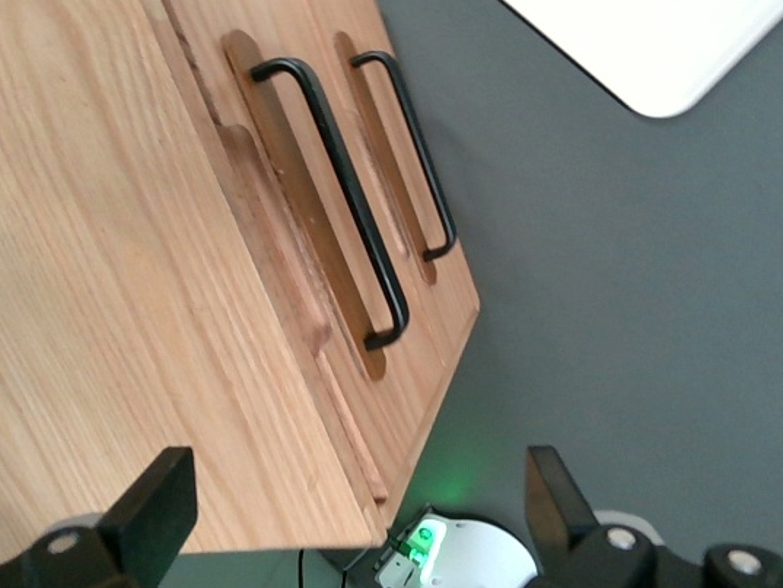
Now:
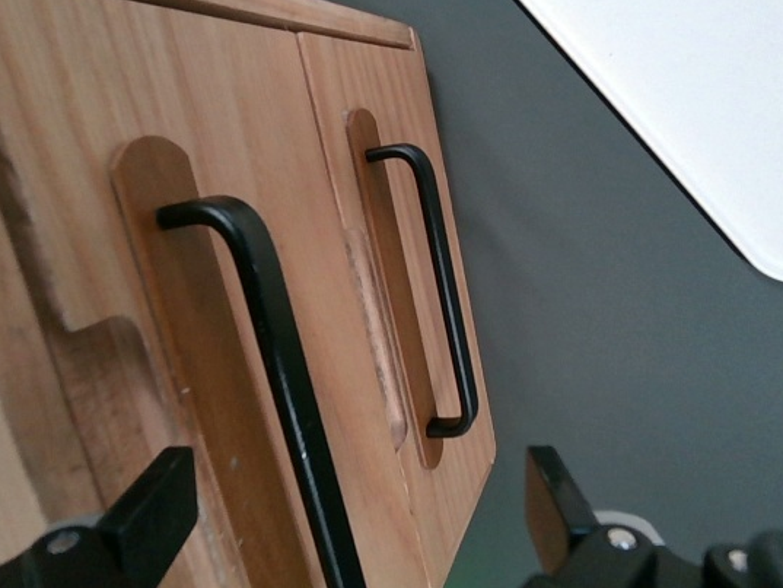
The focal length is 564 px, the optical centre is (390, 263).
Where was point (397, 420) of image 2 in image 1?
[400, 249]
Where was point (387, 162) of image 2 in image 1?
[365, 67]
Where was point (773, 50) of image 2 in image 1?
out of view
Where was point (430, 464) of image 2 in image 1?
[429, 280]
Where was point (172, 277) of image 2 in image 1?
[263, 109]
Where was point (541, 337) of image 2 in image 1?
[498, 201]
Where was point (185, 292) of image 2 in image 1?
[270, 119]
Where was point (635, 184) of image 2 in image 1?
[544, 68]
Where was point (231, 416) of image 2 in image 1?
[305, 195]
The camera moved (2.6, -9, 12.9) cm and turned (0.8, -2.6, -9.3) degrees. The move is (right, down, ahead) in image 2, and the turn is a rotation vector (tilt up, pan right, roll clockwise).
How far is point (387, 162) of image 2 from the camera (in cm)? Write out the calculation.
Match in image 1: (365, 67)
Lens distortion: small
Without the rotation = (365, 67) rotated by (-0.8, 2.6, 9.3) degrees = (422, 76)
Disparity in y = 76 - 162 = -86 px
Pixels from centre = 76 - 263 = -187 px
Depth = (focal length * move down - pixels from centre * move ahead) / disparity = (564 * (-9) - (-187) * 12.9) / (-86) = (-5076 - (-2412.3)) / (-86) = -2663.7 / (-86) = 31.0 cm
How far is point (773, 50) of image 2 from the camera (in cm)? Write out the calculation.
Match in image 1: out of view, so can't triangulate
Estimated depth ~ 31.8 cm
